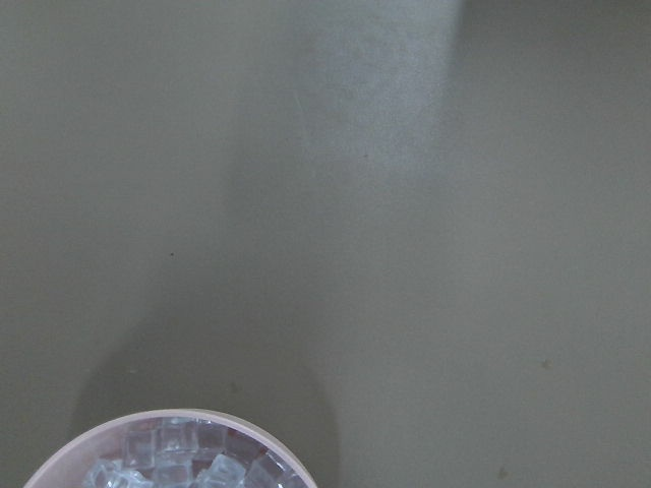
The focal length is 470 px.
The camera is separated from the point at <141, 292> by 37 cm.
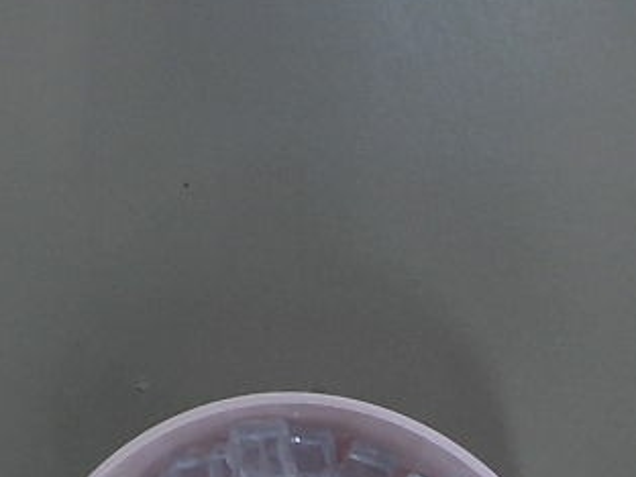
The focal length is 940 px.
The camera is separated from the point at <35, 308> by 43 cm.
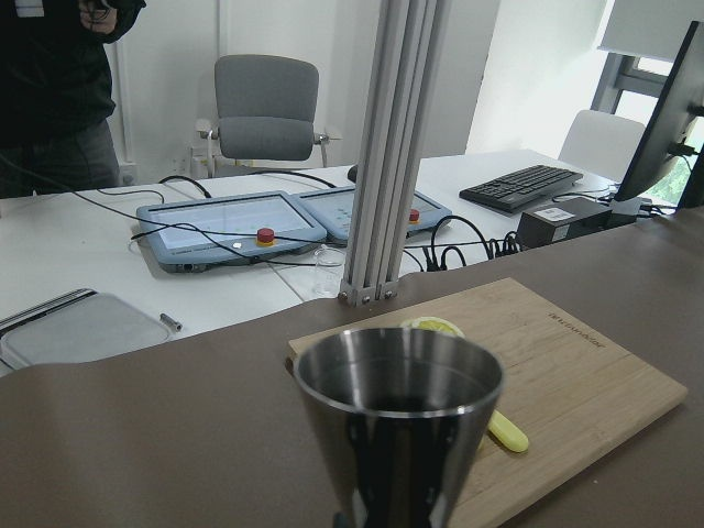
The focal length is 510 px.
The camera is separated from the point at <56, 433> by 39 cm.
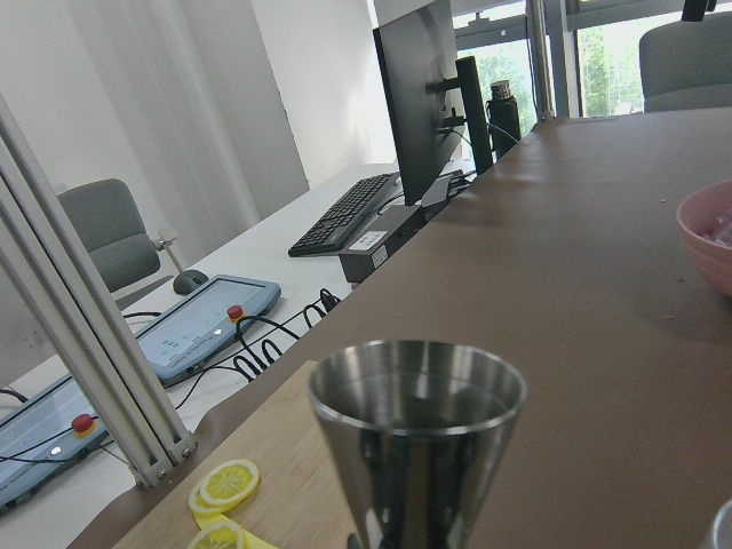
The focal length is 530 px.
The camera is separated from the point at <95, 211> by 211 cm.
